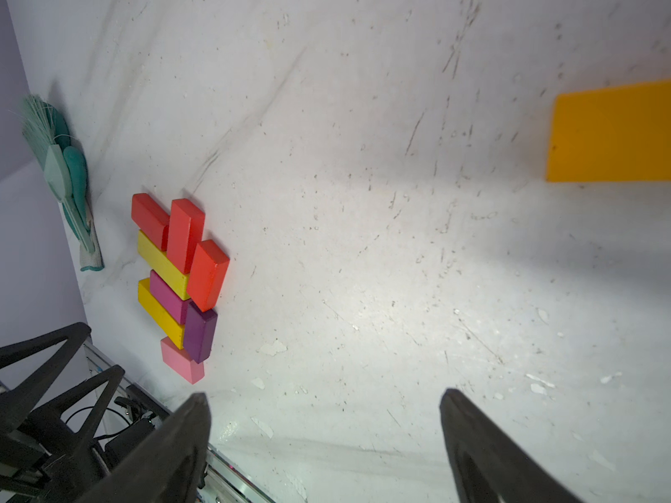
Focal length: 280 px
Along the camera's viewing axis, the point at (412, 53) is 13.6 centimeters out.
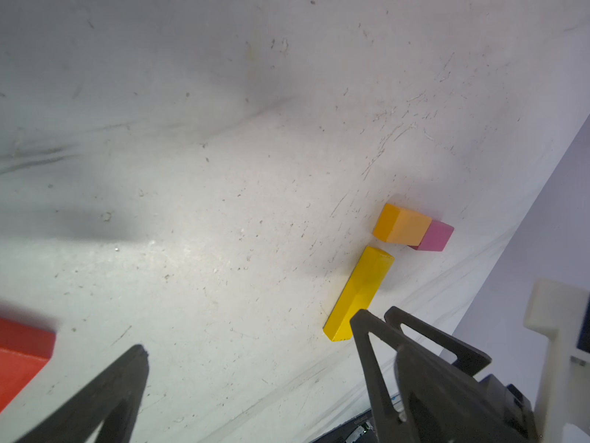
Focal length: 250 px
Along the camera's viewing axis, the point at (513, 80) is 25.9 centimeters out.
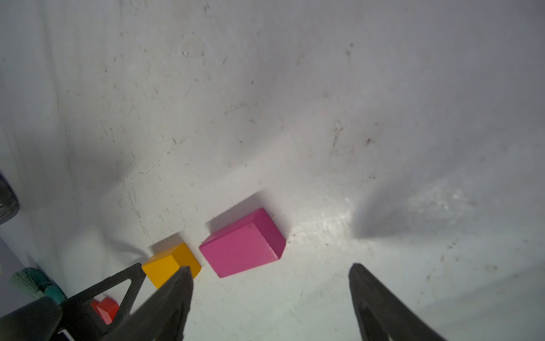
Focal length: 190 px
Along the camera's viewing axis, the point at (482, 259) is 8.8 centimeters out.
